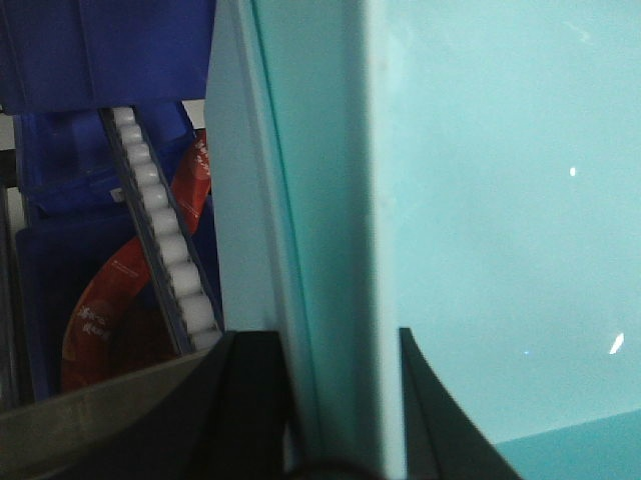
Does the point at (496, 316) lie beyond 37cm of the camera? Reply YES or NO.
NO
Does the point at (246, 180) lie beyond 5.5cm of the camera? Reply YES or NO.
YES
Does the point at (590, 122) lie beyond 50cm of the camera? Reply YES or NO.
NO
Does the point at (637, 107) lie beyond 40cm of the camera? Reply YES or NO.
NO
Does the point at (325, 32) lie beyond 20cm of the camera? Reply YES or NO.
NO
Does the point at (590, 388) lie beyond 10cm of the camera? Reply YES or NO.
YES
